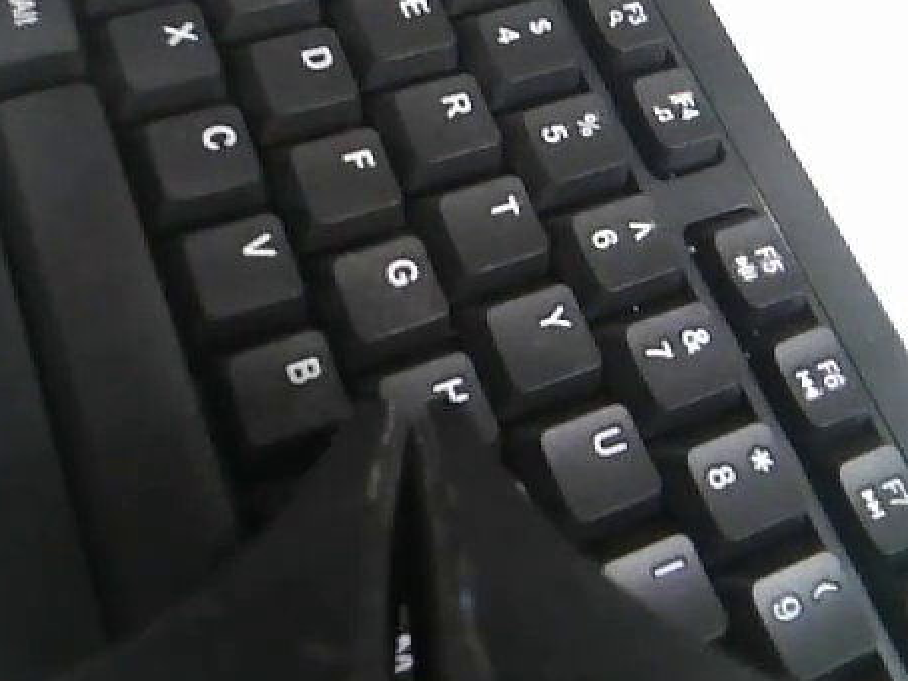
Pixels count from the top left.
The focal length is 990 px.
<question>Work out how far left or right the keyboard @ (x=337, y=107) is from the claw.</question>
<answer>Approximately 0.010 metres left.</answer>
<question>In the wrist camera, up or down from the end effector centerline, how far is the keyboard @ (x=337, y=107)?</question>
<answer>I'd say 0.040 metres up.</answer>
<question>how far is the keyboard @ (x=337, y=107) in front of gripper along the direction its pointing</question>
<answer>Approximately 0.051 metres.</answer>
